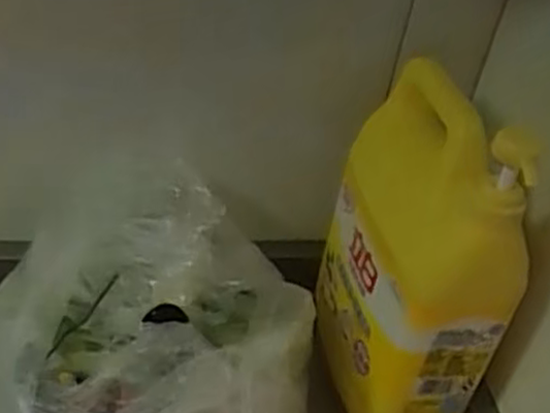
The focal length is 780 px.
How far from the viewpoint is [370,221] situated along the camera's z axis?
575 millimetres

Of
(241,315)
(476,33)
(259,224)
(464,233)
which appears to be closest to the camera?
(464,233)

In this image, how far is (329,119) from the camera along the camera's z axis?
68.2 centimetres

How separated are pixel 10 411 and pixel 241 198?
0.32m

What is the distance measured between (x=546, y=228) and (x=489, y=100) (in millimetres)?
143

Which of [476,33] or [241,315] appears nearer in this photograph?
[241,315]

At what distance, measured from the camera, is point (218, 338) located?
537 millimetres

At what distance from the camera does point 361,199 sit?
1.932 ft

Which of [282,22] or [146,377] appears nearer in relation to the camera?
[146,377]

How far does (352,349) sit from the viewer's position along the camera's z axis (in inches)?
24.23

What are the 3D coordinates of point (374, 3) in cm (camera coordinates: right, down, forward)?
(7.2, -15.0, 59.8)

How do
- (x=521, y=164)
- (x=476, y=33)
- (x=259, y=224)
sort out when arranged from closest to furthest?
(x=521, y=164), (x=476, y=33), (x=259, y=224)

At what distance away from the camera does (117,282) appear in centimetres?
58.6

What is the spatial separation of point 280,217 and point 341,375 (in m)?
0.19

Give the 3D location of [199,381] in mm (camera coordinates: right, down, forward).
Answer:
(-50, 118, 516)

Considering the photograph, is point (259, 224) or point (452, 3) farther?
point (259, 224)

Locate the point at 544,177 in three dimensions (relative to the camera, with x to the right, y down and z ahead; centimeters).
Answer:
(17.6, -1.9, 54.5)

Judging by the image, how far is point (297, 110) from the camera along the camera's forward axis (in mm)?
667

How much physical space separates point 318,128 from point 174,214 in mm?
183

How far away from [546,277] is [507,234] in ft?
0.27

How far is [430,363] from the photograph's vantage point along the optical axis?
21.54 inches

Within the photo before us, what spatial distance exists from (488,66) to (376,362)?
249mm

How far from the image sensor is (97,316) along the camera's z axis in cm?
57.0
